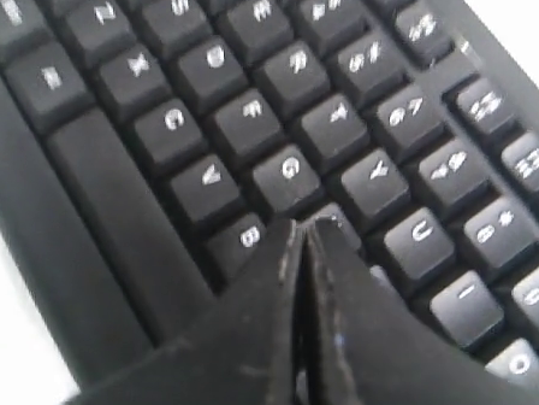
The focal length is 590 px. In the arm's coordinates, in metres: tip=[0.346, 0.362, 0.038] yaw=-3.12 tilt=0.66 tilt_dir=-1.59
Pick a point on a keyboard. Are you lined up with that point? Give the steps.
Keyboard: pixel (212, 48)
Going straight down, the gripper lands at: (294, 297)
Error right in the image: about -0.025 m
Error up in the image: about 0.067 m
Image right, in the arm's axes = (cos(yaw), sin(yaw)) = (cos(-3.12), sin(-3.12)) = (-1.000, -0.022)
Image up, in the arm's axes = (-sin(yaw), cos(yaw)) = (0.022, -1.000)
Move = error right * image right + error up * image up = -0.025 * (-1.000, -0.022) + 0.067 * (0.022, -1.000) = (0.026, -0.066) m
Target = tip + move = (0.346, 0.362) + (0.026, -0.066) = (0.372, 0.296) m
Length of the move = sqrt(0.026^2 + (-0.066)^2) = 0.071 m
Lined up (within 0.02 m)? 0.071 >= 0.02, so no
